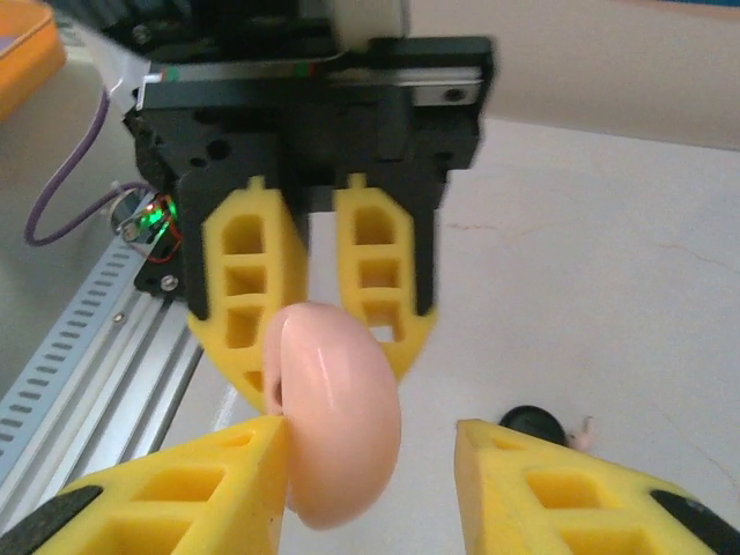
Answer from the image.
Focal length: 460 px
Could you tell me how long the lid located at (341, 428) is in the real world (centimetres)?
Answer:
4.1 cm
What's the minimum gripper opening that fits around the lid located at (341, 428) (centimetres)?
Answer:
2.1 cm
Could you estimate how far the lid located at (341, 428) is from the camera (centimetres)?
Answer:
7.8 cm
